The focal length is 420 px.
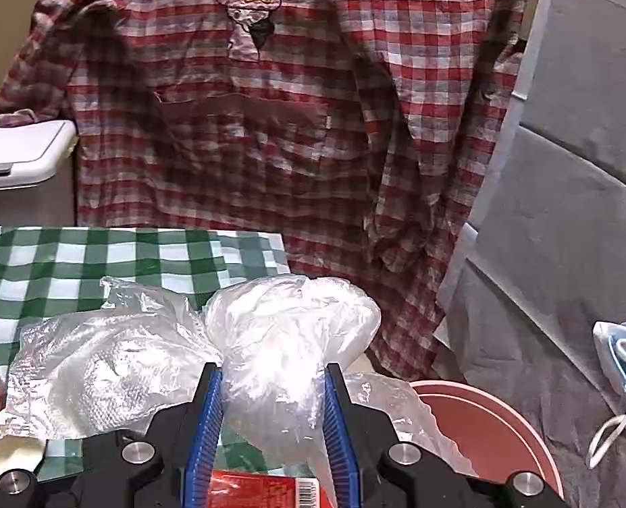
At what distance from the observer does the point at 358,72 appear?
1.797ft

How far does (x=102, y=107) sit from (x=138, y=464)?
76.8 cm

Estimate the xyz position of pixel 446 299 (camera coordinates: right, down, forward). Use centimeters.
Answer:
(19.8, 6.6, 58.9)

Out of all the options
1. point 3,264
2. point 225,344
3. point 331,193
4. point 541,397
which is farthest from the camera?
point 331,193

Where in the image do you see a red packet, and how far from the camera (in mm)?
[266,506], 206 mm

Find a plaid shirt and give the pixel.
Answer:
(273, 102)

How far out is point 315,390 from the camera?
0.119m

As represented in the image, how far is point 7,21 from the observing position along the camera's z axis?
51.5 centimetres

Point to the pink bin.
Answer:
(509,405)

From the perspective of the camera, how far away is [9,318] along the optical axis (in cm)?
31.8

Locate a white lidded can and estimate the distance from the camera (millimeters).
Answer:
(16,162), 500 millimeters

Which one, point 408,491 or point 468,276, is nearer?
point 408,491

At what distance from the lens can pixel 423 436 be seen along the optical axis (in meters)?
0.130

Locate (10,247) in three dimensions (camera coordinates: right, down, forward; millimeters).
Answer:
(-348, -11, 388)

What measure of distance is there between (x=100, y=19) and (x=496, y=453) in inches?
34.17

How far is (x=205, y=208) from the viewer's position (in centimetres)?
80.9

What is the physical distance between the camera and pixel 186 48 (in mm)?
623

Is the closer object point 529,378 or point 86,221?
point 529,378

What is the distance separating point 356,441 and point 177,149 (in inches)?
29.64

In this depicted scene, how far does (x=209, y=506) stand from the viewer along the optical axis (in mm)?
200

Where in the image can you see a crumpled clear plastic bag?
(286,331)

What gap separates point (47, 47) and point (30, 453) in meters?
0.658
